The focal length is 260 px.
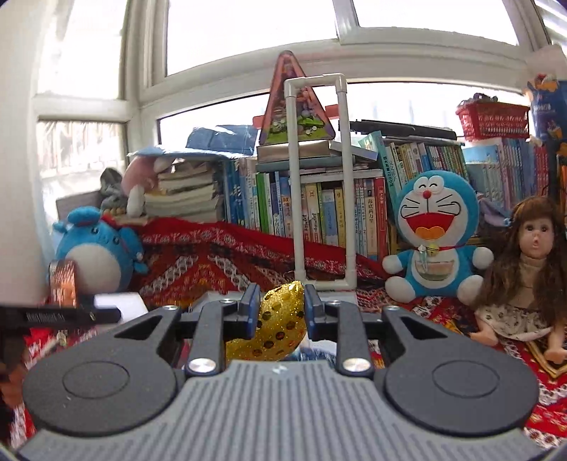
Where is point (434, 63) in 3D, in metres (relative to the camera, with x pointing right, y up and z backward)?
(0.443, 0.472, -0.557)

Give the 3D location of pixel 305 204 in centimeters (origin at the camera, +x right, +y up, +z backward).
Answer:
(5.4, 4.9, -58.0)

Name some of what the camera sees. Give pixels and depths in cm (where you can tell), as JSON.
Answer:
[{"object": "doll", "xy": [532, 262]}, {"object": "gold sequin toy", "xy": [273, 328], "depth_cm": 12.0}]

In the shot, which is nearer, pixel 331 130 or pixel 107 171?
pixel 331 130

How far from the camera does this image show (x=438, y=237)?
1.332ft

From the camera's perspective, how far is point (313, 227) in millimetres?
589

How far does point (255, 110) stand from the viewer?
0.753 meters

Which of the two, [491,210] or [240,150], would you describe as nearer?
[491,210]

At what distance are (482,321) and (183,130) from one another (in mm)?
959

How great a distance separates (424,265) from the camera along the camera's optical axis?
1.402 ft

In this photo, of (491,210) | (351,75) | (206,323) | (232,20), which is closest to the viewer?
(206,323)

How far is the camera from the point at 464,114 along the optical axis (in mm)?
523

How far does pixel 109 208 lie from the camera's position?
2.042 feet

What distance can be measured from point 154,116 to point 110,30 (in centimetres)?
42.7

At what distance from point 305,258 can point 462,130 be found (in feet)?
1.860

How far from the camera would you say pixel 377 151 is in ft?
1.738

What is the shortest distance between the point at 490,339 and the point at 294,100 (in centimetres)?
57.6

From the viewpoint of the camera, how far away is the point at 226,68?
2.304ft
